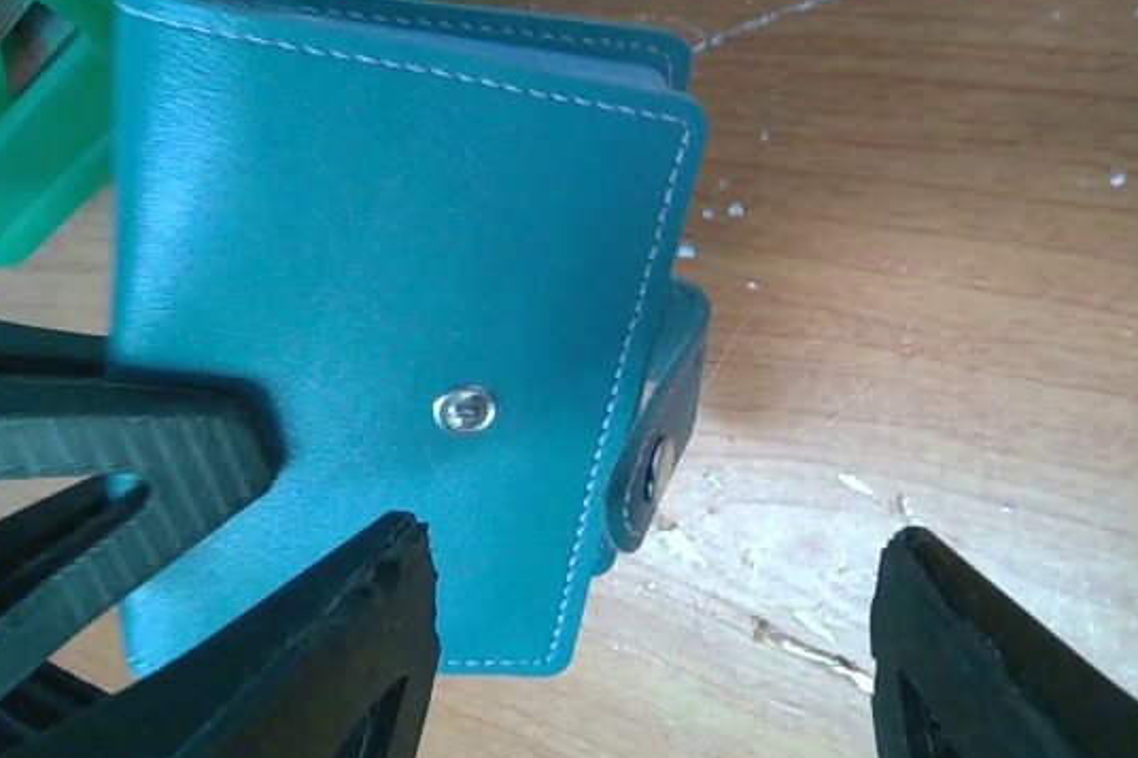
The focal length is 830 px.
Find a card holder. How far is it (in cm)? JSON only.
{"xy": [404, 211], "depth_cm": 10.7}
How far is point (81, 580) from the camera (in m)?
0.111
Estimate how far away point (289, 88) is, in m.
0.099
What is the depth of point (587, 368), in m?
0.120
